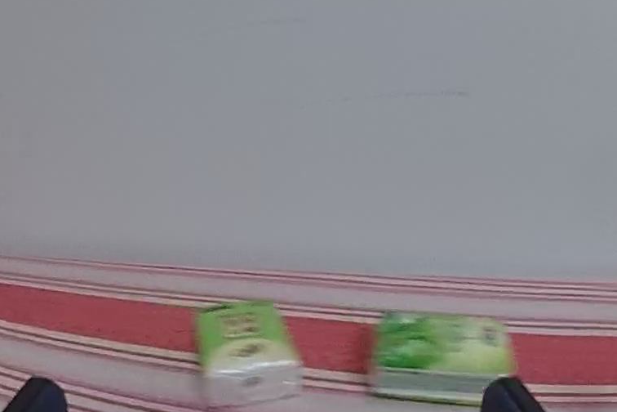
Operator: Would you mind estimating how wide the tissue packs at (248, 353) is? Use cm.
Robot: The tissue packs at (248, 353): about 5 centimetres.
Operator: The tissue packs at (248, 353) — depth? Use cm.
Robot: Roughly 25 centimetres.
